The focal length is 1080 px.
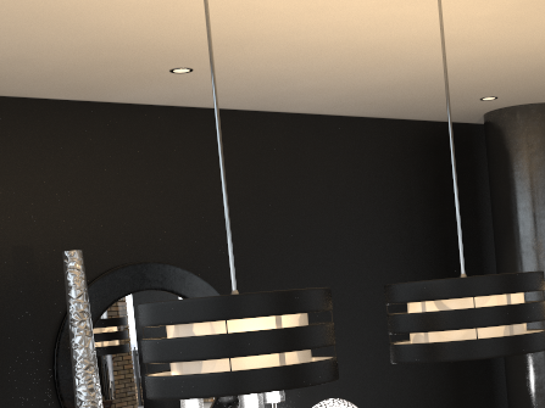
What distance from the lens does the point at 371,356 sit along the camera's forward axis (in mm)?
6371

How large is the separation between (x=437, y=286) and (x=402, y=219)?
3.34 metres

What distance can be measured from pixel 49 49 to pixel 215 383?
219 cm

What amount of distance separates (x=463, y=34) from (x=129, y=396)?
2399 mm

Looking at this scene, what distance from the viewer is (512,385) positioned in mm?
6548

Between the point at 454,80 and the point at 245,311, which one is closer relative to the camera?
the point at 245,311

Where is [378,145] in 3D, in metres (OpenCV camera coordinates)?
(0.64, -0.35, 6.62)

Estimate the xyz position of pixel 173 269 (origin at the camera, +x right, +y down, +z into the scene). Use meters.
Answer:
(-0.51, 0.34, 5.67)

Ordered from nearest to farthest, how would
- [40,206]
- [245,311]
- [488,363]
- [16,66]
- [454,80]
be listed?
[245,311] < [16,66] < [40,206] < [454,80] < [488,363]

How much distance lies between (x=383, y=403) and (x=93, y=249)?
2024 millimetres

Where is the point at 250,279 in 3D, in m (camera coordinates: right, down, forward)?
(-0.12, 0.41, 5.96)

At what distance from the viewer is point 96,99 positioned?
5.57 meters

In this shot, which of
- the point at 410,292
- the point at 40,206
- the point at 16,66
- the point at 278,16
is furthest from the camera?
the point at 40,206

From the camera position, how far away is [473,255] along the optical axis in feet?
22.9

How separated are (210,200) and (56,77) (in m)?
1.17

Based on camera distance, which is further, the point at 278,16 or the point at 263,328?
the point at 278,16

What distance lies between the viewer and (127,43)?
4.52m

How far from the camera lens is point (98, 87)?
17.4 ft

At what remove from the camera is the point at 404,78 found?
5557 mm

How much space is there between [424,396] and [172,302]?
4040 mm

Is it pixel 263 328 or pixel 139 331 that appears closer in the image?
pixel 263 328

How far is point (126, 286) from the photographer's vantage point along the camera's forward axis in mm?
5511

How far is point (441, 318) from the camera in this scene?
331 centimetres
